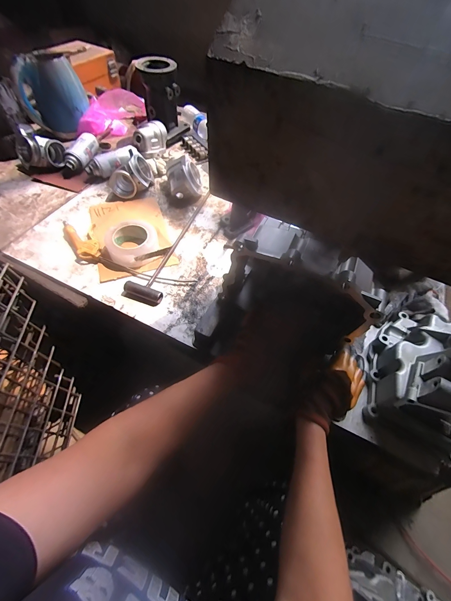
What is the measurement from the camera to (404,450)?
456 millimetres

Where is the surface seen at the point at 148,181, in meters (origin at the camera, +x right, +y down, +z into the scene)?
(-0.224, -0.347, 0.766)

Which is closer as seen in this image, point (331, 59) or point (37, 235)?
point (331, 59)

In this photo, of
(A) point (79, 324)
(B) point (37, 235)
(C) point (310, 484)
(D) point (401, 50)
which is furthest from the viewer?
(A) point (79, 324)

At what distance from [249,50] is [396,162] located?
0.383ft

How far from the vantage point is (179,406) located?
35.0 centimetres

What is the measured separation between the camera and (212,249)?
2.220 ft

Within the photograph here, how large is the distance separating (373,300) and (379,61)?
269 mm

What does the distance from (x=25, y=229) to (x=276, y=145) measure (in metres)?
0.743

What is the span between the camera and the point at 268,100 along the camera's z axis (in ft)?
0.577

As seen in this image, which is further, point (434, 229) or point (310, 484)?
point (310, 484)

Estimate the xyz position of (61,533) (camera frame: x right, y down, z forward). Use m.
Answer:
(-0.130, 0.185, 0.208)

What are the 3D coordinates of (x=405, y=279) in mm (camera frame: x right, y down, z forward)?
(422, -50, 614)

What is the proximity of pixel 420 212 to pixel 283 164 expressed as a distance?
10.4 cm

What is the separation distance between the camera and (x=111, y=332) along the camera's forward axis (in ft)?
2.997

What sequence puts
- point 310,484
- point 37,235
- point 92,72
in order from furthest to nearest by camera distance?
point 92,72, point 37,235, point 310,484

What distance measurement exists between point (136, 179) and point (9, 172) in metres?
0.433

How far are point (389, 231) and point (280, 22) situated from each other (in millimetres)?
159

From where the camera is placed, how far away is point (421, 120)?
14.6 cm

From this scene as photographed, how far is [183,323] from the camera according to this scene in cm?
55.9

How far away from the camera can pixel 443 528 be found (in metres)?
0.838

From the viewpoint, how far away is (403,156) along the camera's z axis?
0.162m

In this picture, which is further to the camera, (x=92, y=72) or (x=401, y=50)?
(x=92, y=72)
